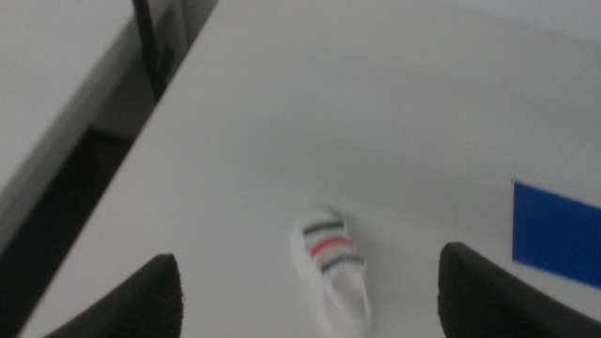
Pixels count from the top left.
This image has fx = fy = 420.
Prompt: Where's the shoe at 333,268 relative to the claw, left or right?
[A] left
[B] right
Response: B

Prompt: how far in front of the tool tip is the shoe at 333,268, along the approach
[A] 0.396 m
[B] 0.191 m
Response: B

